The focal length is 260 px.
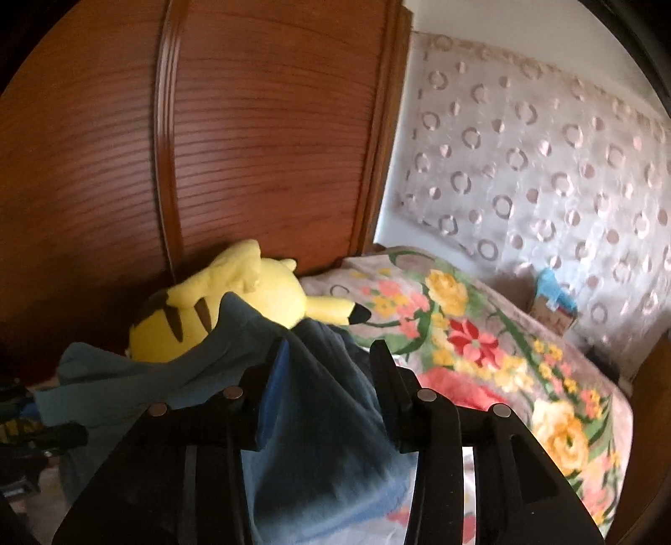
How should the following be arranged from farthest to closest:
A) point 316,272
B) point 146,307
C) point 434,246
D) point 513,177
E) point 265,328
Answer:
point 434,246, point 513,177, point 316,272, point 146,307, point 265,328

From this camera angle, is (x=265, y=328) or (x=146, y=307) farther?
(x=146, y=307)

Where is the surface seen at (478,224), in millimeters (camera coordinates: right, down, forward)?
(980, -354, 1465)

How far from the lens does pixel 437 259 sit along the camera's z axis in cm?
107.2

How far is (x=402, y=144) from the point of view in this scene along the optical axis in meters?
1.652

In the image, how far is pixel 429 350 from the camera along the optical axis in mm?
687

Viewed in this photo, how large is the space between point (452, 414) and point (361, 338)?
0.599m

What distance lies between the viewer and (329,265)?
1.028m

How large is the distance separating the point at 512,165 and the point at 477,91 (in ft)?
1.710

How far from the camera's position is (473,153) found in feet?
4.287

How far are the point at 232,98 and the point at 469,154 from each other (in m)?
1.466

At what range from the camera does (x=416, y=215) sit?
1.802 meters

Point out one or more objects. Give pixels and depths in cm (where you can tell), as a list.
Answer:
- yellow plush toy [235,294]
- floral blanket [482,336]: 76.4 cm
- patterned curtain [545,168]
- small box [554,306]
- pants [319,377]: 12.1 cm

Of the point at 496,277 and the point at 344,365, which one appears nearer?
the point at 344,365

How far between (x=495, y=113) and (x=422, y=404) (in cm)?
174.8

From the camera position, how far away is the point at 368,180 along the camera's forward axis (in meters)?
0.915

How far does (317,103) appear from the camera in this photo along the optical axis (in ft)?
1.988

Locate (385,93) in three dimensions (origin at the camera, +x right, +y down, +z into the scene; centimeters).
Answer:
(19.7, -64.6, 72.3)
